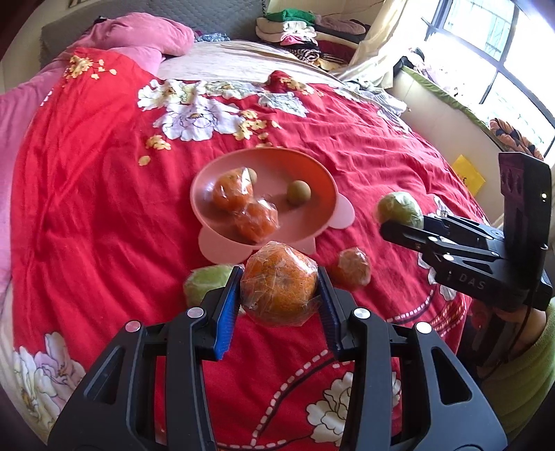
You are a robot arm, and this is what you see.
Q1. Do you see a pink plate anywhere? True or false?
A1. true

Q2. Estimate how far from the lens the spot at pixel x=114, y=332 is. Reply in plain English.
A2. Roughly 11.0 centimeters.

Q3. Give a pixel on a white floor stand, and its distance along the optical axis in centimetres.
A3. I can't spot any white floor stand.

